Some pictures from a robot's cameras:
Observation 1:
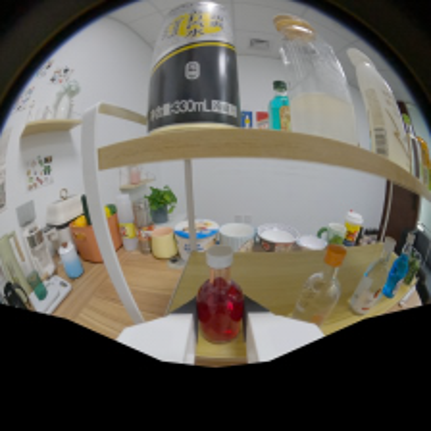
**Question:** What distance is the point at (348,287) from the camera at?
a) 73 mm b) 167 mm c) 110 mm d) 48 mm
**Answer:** b) 167 mm

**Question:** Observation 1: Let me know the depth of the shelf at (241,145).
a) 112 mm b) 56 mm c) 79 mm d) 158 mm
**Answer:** b) 56 mm

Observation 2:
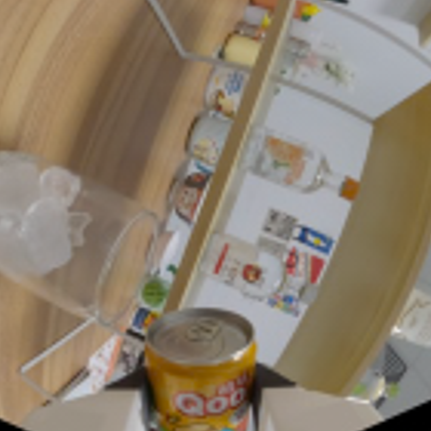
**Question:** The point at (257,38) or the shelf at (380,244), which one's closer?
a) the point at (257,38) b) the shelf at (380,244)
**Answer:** b) the shelf at (380,244)

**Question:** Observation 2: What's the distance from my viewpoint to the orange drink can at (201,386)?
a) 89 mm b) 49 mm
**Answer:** a) 89 mm

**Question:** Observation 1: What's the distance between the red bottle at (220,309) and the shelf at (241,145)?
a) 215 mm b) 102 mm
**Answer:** b) 102 mm

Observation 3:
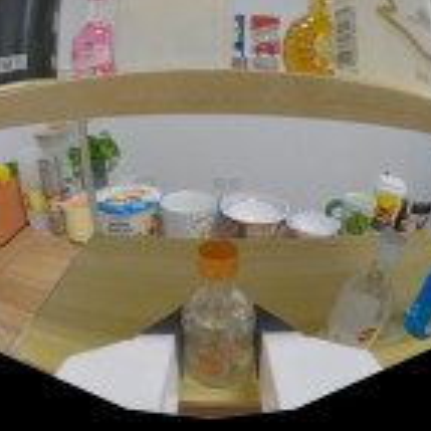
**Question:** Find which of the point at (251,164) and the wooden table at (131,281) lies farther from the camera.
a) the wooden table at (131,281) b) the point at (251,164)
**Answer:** b) the point at (251,164)

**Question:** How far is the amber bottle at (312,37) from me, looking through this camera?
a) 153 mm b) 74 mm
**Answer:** a) 153 mm

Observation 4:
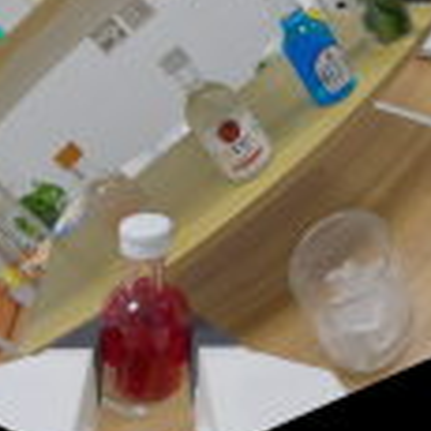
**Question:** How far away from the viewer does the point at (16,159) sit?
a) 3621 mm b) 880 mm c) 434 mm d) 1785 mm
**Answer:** d) 1785 mm

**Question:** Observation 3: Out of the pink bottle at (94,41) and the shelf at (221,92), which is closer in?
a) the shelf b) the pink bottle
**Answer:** a) the shelf

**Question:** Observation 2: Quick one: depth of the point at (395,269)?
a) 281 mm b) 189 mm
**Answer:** b) 189 mm

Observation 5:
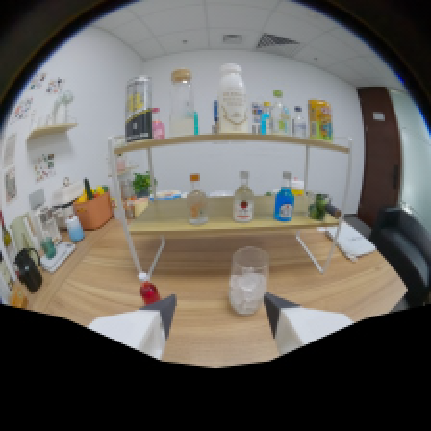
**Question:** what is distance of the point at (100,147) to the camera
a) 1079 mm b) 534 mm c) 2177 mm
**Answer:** a) 1079 mm

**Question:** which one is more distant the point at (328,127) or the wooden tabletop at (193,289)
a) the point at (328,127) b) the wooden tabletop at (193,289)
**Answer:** b) the wooden tabletop at (193,289)

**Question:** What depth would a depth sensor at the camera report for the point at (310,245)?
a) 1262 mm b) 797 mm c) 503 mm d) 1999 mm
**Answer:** c) 503 mm

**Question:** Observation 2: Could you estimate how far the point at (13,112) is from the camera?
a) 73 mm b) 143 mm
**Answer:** b) 143 mm

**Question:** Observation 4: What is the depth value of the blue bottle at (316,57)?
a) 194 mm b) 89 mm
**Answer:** a) 194 mm

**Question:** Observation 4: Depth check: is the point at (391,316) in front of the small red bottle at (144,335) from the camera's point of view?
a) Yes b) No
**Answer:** b) No

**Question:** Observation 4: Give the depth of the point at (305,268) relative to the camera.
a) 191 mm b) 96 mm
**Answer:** a) 191 mm

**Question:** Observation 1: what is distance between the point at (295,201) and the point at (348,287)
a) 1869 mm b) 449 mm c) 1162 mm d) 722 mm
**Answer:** a) 1869 mm

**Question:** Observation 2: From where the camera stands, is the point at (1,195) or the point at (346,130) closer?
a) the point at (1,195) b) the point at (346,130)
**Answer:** a) the point at (1,195)

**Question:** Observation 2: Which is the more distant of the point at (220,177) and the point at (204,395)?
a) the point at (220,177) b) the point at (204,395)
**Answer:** a) the point at (220,177)

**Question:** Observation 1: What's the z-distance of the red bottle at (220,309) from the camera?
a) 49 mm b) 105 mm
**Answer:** b) 105 mm

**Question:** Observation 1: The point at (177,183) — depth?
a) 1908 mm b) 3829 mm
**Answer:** a) 1908 mm

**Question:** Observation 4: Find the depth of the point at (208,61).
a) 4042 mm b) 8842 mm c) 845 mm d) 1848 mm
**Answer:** d) 1848 mm

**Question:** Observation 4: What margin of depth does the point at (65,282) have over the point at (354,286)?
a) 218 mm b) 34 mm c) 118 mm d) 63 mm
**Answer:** d) 63 mm

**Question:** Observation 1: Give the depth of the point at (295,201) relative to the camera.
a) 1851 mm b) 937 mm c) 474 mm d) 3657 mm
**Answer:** a) 1851 mm

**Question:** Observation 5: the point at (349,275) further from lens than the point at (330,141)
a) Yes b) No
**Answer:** a) Yes

